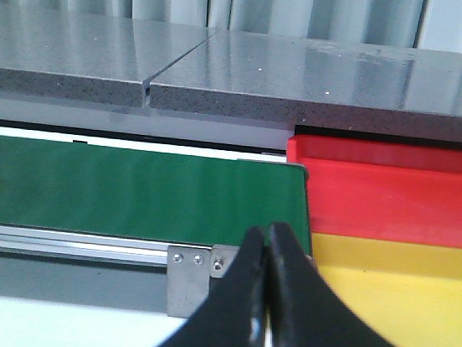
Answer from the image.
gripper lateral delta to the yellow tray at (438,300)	Right 150 millimetres.
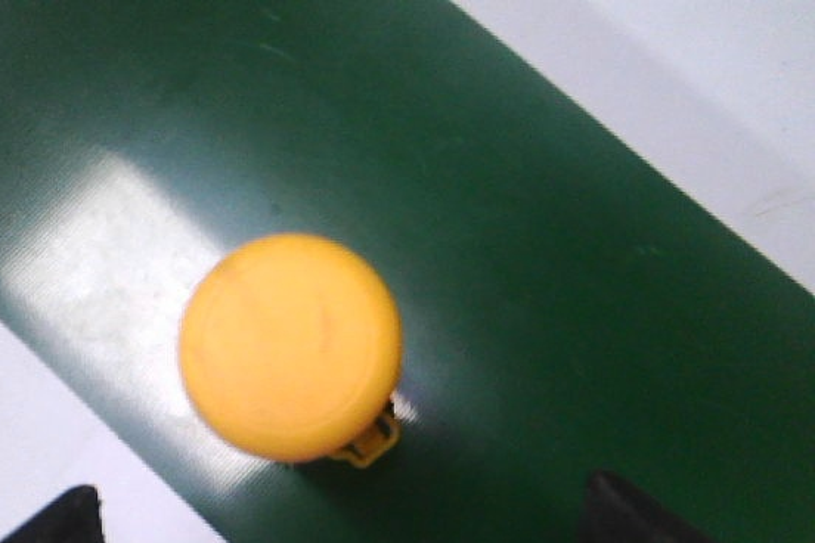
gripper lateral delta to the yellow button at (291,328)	Left 10 millimetres.
